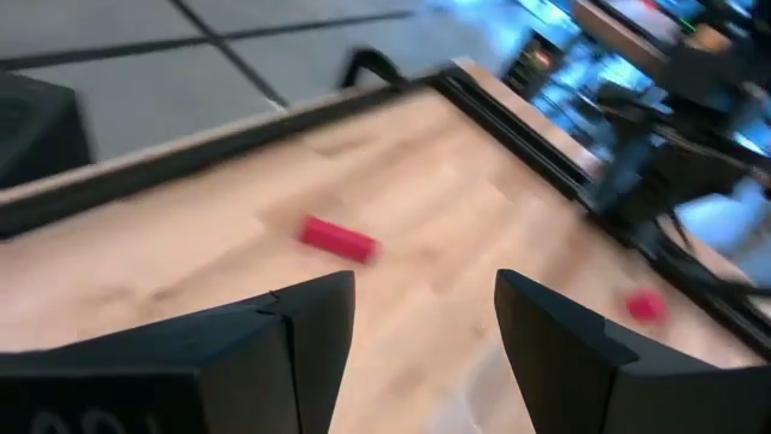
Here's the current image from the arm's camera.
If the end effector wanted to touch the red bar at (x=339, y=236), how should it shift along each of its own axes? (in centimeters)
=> left 5.9 centimeters, down 8.5 centimeters and forward 24.7 centimeters
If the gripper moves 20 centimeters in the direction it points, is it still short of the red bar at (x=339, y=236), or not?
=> yep
